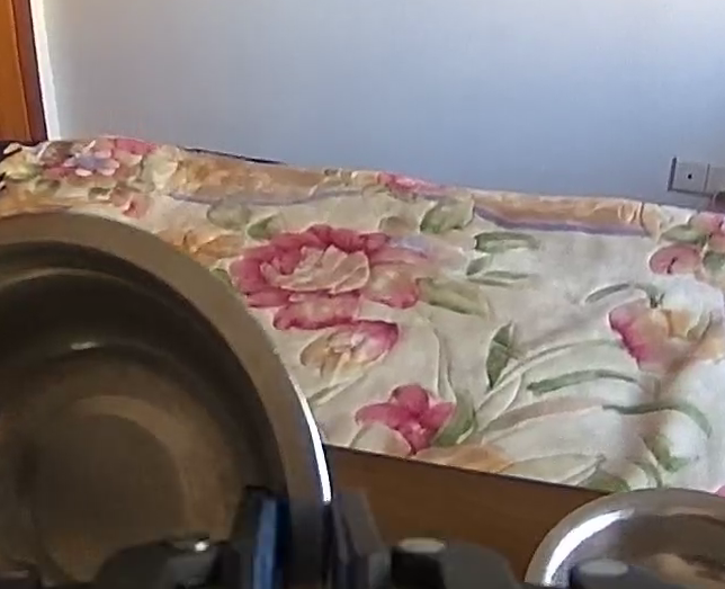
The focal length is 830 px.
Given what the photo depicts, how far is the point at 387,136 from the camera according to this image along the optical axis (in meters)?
2.105

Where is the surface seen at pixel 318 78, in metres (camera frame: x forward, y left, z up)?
(2.083, 0.110, 0.553)

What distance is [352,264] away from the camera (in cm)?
114.6

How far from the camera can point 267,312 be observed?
103.3 centimetres

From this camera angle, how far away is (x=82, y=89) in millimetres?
2288

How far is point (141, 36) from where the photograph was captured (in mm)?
2157

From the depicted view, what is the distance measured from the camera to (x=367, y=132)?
83.33 inches

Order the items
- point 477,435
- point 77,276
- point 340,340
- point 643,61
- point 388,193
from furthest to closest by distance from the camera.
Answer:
point 643,61, point 388,193, point 340,340, point 477,435, point 77,276

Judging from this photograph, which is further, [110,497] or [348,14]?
[348,14]

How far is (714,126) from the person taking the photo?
185.1 cm

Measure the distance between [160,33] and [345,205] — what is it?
3.739 feet

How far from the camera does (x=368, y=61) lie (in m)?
2.026

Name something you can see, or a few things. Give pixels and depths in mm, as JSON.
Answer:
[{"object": "smaller steel bowl", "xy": [683, 554], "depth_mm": 308}, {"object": "table", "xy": [458, 509], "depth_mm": 376}]

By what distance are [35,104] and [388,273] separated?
1.568 meters

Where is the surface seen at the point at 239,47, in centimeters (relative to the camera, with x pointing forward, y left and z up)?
(209.8, 31.6, 64.7)

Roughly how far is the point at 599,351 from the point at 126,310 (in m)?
0.882

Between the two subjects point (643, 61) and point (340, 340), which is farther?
point (643, 61)

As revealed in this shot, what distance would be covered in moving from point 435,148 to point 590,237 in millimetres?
939
